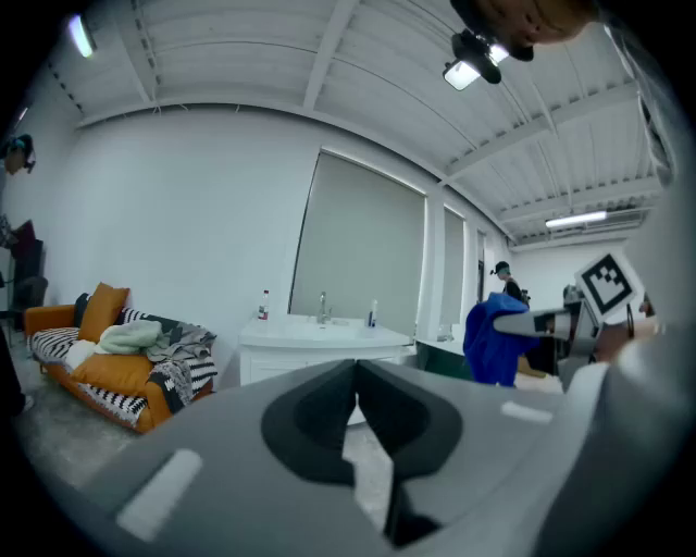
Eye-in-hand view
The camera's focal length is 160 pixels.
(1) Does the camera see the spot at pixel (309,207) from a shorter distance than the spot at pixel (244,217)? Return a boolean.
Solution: False
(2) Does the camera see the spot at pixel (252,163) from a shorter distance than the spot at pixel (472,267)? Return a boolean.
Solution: True
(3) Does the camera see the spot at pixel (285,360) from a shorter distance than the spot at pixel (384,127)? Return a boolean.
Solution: True
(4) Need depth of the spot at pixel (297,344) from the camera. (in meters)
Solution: It's roughly 0.750 m from the lens.
